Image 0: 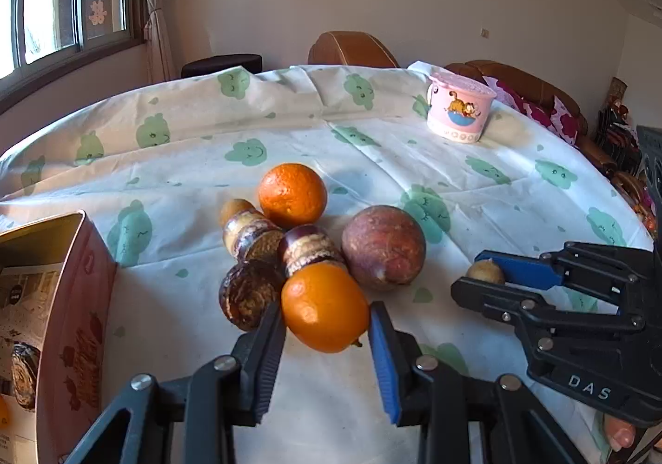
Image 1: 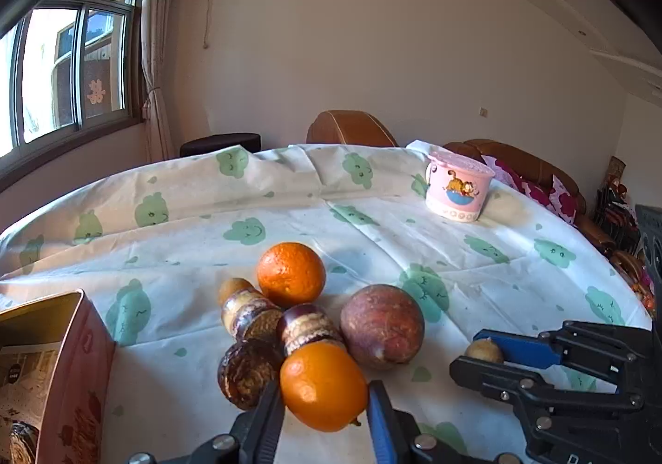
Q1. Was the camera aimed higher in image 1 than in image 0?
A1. yes

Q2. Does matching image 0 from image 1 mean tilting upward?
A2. no

